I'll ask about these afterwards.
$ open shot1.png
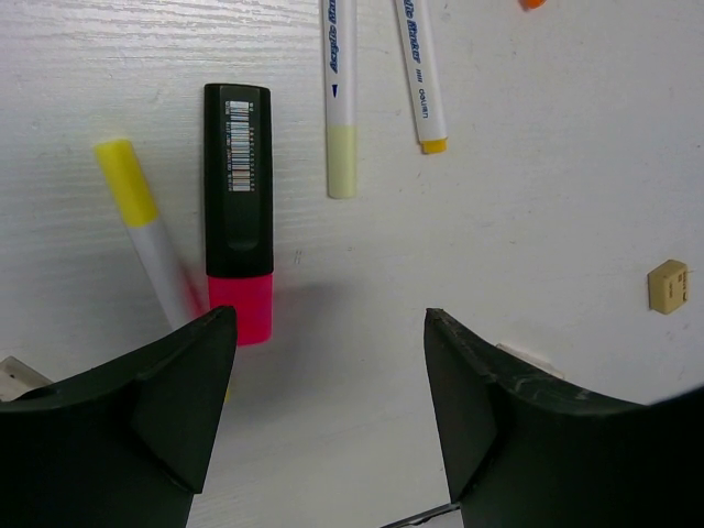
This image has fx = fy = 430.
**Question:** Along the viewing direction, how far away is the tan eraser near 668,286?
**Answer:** It's about 292 mm away.

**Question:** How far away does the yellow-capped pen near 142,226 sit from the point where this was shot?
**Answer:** Roughly 163 mm from the viewpoint.

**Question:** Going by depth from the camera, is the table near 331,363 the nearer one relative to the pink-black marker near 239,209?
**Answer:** no

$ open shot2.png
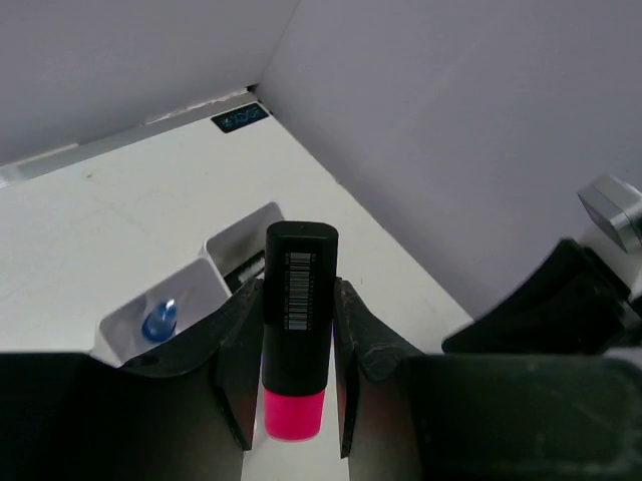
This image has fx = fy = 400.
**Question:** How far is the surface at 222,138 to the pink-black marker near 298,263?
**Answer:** Around 493 mm.

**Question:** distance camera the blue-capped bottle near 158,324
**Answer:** Around 277 mm.

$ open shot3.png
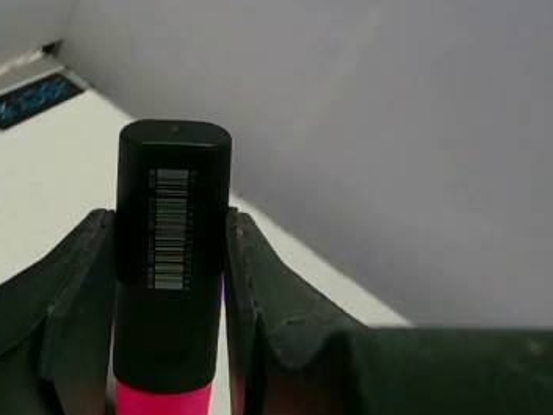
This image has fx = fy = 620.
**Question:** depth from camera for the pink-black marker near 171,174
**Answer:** About 128 mm from the camera.

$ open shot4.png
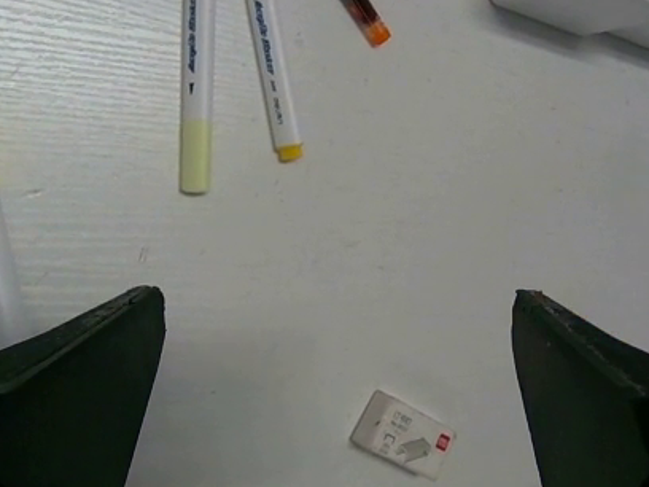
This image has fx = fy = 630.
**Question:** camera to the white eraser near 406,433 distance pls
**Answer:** 331 mm, roughly.

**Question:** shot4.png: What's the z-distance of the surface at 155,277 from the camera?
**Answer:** Estimated at 273 mm.

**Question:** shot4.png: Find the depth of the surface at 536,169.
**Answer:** 383 mm from the camera.

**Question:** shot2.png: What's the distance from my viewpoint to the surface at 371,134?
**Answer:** The surface at 371,134 sits about 636 mm away.

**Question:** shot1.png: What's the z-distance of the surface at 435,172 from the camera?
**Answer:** The surface at 435,172 sits about 208 mm away.

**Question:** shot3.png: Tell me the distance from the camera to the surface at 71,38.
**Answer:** Roughly 575 mm.

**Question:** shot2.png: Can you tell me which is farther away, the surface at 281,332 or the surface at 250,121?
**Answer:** Farther: the surface at 250,121

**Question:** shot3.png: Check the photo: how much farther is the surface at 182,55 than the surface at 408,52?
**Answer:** That's about 70 mm.

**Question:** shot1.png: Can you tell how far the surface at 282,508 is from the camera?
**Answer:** It's about 253 mm away.

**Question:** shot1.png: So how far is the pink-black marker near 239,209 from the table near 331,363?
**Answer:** About 100 mm.

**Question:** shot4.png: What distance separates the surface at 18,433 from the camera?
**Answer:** About 91 mm.

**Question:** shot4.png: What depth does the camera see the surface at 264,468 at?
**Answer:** Its depth is about 308 mm.

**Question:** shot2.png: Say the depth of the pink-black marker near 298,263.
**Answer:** I'd estimate 131 mm.

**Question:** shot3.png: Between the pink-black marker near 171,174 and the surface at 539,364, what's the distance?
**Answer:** roughly 101 mm

